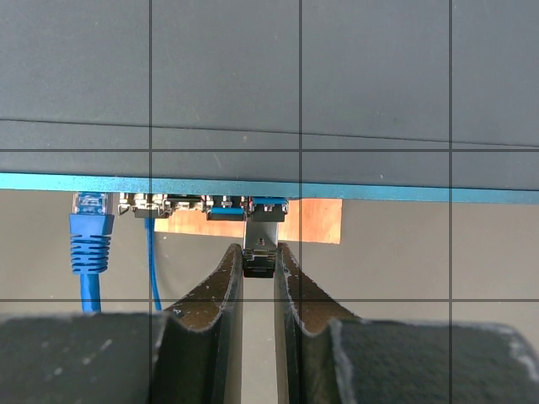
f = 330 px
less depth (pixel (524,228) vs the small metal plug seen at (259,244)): small metal plug seen at (259,244)
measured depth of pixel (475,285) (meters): 0.441
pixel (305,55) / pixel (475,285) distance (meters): 0.456
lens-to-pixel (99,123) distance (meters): 0.098
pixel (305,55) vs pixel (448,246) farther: pixel (448,246)
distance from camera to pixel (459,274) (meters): 0.438
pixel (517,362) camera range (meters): 0.032
